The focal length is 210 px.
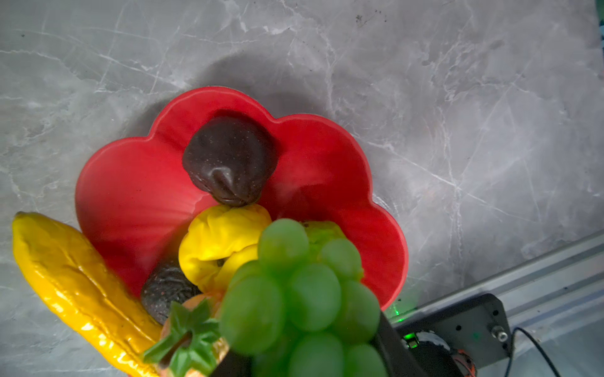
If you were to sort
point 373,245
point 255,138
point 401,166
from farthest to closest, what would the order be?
point 401,166 → point 373,245 → point 255,138

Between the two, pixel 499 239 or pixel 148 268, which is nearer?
pixel 148 268

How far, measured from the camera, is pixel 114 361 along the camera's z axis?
0.148 metres

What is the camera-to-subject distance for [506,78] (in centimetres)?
18.9

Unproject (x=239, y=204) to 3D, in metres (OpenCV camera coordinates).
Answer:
(-0.051, 0.013, 0.152)

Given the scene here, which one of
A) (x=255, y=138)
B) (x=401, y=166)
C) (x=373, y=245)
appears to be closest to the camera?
(x=255, y=138)

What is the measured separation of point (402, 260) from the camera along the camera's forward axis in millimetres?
160

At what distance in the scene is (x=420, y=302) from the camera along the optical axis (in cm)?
22.5

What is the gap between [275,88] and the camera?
0.187 m

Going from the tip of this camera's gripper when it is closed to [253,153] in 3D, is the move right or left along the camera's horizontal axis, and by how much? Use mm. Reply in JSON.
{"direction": "left", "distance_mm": 39}

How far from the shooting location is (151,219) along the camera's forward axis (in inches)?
7.24

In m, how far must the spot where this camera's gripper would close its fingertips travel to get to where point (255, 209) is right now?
0.090

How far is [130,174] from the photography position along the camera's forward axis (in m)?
0.160

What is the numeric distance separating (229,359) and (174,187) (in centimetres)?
16.1

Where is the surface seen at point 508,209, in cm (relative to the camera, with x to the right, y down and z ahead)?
(19.5, 2.4, 20.9)

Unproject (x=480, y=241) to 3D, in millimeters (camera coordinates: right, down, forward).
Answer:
(172, 54, 214)

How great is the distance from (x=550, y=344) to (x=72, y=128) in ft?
1.715

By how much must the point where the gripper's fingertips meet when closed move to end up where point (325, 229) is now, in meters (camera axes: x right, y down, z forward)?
(0.011, -0.016, 0.076)

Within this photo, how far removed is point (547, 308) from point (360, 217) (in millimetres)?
241

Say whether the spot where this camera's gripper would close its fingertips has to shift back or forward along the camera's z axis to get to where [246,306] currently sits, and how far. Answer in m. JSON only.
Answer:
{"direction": "back", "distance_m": 0.034}

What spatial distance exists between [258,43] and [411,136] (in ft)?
0.510

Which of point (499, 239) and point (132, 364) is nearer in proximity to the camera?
point (132, 364)

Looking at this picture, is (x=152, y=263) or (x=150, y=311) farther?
(x=152, y=263)

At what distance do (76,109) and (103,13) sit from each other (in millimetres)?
80

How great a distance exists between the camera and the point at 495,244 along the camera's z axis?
0.215 meters

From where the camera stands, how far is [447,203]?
0.207 m
